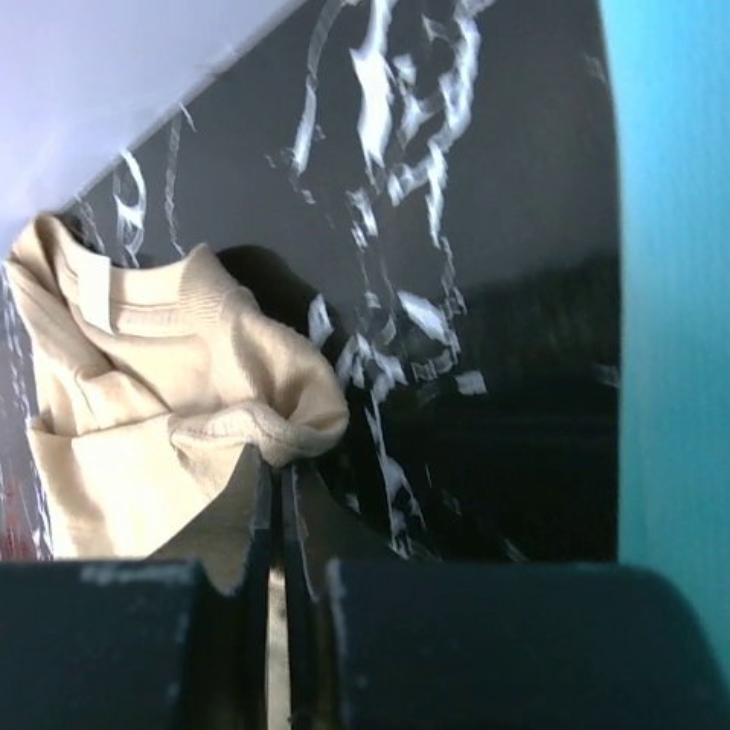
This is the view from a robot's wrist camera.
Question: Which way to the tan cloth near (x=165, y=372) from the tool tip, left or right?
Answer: left

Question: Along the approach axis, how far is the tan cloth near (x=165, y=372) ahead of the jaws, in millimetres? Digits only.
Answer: 47

